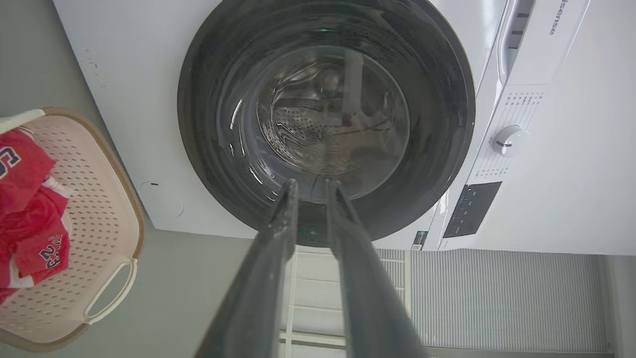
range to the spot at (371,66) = 13.9 in
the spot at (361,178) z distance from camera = 19.8 in
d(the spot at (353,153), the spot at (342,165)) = 1.7 in
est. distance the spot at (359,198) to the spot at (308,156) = 5.6 in
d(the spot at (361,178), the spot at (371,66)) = 8.9 in
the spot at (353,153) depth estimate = 19.5 in
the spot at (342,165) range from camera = 20.7 in
